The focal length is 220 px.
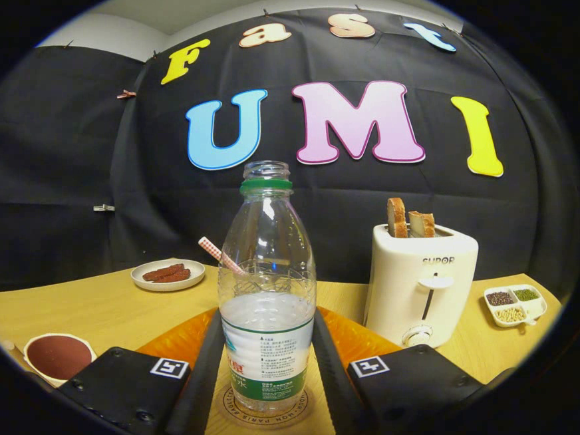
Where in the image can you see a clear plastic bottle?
[267,259]

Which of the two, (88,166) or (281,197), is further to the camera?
(88,166)

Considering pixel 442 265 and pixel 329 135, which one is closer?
pixel 442 265

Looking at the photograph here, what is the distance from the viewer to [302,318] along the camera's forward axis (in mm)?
104

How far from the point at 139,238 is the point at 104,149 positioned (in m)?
0.605

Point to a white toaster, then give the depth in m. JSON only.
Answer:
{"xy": [420, 285], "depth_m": 0.175}

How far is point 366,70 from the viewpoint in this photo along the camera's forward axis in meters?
0.489

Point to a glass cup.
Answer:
[245, 281]

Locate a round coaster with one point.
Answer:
(236,407)

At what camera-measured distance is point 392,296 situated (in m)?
0.191

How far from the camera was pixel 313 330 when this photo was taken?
115 mm

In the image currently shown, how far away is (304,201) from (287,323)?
485 mm

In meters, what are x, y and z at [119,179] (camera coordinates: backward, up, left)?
(-0.864, 0.233, 0.877)

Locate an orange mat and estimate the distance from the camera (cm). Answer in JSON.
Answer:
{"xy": [178, 339], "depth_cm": 8.4}

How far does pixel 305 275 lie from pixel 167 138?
922 millimetres

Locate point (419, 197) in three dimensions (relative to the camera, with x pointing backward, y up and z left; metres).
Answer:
(-0.474, 0.059, -0.324)

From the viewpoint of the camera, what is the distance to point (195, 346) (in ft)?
0.267

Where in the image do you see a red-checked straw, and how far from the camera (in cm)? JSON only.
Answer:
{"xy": [214, 249], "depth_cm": 27.3}

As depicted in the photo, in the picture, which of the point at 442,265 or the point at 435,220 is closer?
the point at 442,265

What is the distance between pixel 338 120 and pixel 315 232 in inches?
13.84

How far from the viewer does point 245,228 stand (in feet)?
0.368

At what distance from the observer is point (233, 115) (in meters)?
0.636

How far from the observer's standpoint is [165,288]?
400mm
